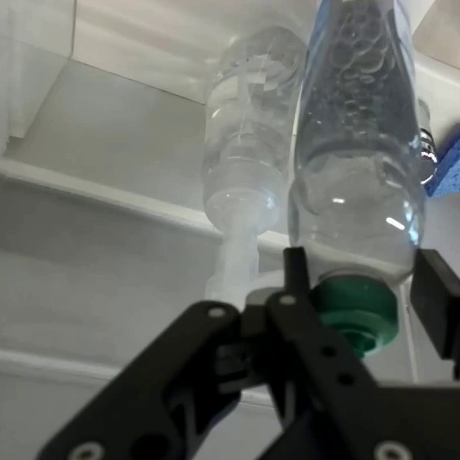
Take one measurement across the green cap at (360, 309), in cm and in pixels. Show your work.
Actual size ≈ 2.8 cm
Endpoints: (329, 277), (391, 340)
Apparent size = sqrt((391 - 329)^2 + (340 - 277)^2) = 88 px
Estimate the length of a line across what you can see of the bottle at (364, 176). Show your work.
Actual size ≈ 4.6 cm
Endpoints: (294, 173), (419, 180)
Apparent size = sqrt((419 - 294)^2 + (180 - 173)^2) = 125 px
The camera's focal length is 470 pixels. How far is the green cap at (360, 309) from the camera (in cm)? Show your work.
Depth = focal length * actual size / apparent size = 470 * 2.8 / 88 = 15.0 cm
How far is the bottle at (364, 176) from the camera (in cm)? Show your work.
Depth = focal length * actual size / apparent size = 470 * 4.6 / 125 = 17.3 cm
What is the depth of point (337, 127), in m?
0.175
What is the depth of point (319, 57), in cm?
19.4
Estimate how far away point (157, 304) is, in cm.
26.2
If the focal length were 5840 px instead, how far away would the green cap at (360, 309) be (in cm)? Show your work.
Depth = focal length * actual size / apparent size = 5840 * 2.8 / 88 = 185.8 cm
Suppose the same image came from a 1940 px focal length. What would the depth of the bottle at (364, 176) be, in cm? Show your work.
Depth = focal length * actual size / apparent size = 1940 * 4.6 / 125 = 71.4 cm
